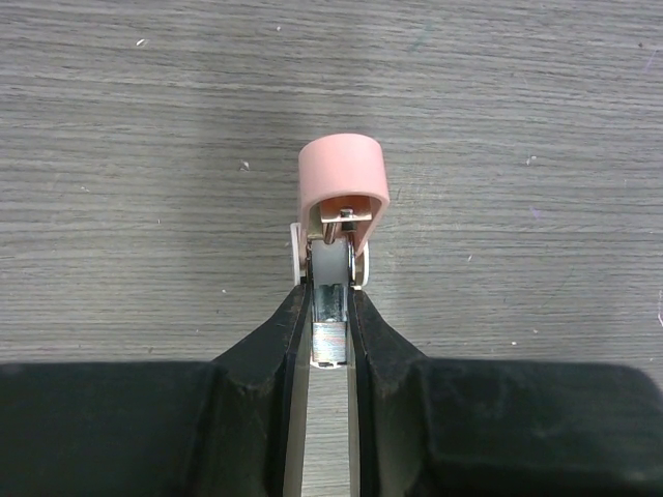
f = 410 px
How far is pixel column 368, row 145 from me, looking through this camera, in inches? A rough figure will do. 4 in.
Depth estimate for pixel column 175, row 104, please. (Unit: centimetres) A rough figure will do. 15 cm.
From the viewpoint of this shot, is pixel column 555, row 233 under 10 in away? Yep.
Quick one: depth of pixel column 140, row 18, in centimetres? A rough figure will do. 14 cm.
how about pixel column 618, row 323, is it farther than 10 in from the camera Nope.
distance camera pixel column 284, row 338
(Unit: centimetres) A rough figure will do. 10 cm.
